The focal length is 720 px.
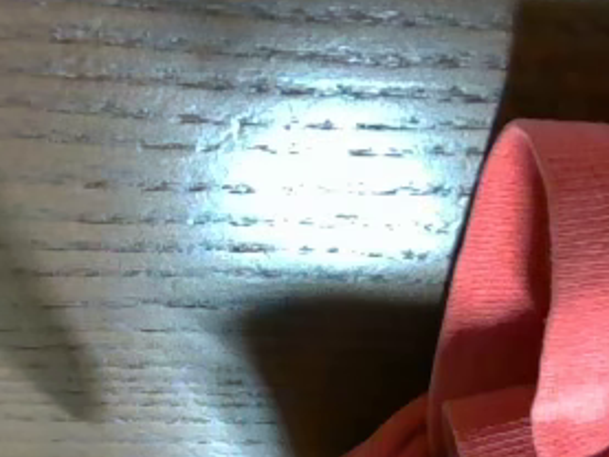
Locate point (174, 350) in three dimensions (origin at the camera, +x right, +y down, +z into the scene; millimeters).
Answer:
(-17, 16, 95)

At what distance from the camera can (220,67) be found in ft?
0.230

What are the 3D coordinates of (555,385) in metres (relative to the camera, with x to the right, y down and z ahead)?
(0.028, 0.017, 0.077)

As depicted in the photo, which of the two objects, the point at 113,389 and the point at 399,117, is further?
the point at 113,389

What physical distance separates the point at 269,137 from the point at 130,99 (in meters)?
0.014

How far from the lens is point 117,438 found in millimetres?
107

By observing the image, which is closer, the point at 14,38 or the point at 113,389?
the point at 14,38

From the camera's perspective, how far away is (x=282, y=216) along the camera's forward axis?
8.2 centimetres

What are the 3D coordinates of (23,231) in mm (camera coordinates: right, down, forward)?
(-31, 0, 82)

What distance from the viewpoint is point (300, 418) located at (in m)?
0.106

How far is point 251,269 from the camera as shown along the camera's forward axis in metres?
0.087

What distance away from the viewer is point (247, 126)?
0.075 metres

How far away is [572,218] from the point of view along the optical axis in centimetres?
7.2

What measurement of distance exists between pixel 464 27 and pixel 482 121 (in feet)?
0.037

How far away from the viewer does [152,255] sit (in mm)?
85

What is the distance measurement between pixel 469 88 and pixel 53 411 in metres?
0.073

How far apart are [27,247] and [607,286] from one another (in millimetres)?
64

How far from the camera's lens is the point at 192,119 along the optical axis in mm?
74

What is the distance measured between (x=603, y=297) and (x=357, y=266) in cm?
2.9
